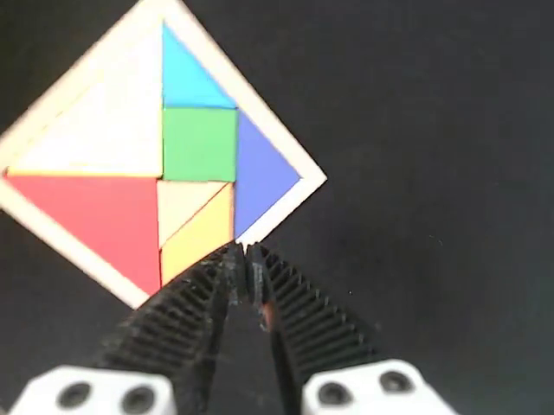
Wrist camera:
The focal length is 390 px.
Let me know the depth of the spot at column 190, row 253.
Approximately 20.9 cm.

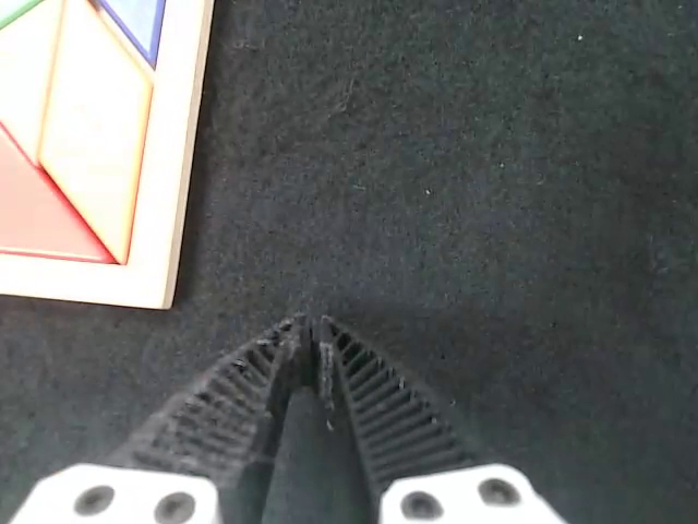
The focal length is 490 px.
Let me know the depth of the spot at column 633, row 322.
Approximately 15.0 cm.

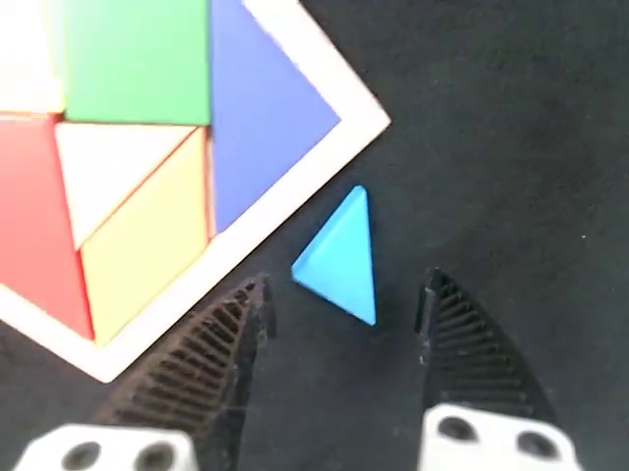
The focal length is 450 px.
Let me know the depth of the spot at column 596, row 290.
Approximately 16.8 cm.

